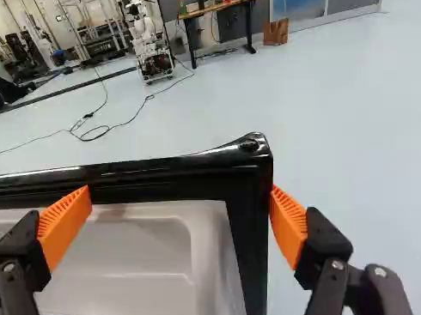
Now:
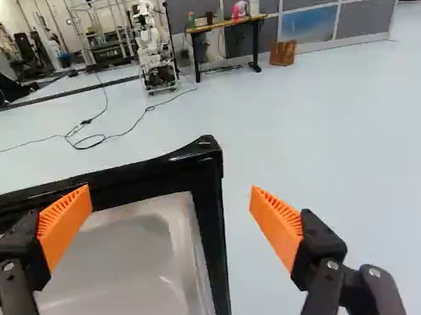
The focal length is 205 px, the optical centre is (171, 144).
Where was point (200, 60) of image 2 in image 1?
[195, 46]
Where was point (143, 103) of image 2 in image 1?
[143, 93]
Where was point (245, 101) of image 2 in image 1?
[242, 82]
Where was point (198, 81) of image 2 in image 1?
[194, 68]
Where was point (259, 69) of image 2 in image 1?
[253, 51]
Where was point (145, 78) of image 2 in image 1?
[142, 68]
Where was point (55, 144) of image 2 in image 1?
[61, 138]
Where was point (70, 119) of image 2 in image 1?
[72, 114]
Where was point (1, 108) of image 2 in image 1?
[1, 110]
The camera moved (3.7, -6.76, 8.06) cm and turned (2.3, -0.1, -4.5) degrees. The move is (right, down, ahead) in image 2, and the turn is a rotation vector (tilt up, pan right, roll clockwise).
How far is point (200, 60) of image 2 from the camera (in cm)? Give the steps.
Same point in image 1: (195, 46)
Lens distortion: small
With the camera's turn undone = (195, 46) rotated by (-2.3, 0.1, 4.5) degrees = (202, 58)
Shift in x = 202 - 200 = 2 px, too small to triangulate
Estimated depth: about 348.0 cm
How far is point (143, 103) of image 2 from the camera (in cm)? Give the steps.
Same point in image 1: (143, 93)
Lens distortion: small
With the camera's turn undone = (143, 93) rotated by (-2.3, 0.1, 4.5) degrees = (147, 100)
Shift in x = 147 - 143 = 4 px, too small to triangulate
Estimated depth: about 278.0 cm
